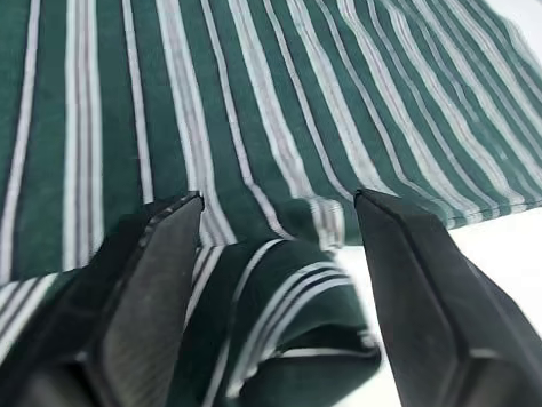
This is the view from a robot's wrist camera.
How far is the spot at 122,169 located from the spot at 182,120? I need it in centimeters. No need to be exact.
Looks like 3 centimetres.
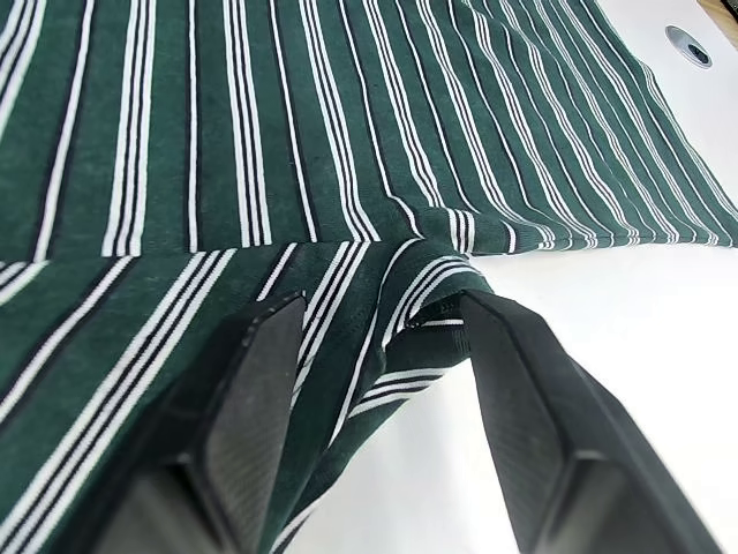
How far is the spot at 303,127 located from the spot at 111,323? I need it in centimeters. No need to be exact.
Looks like 11 centimetres.
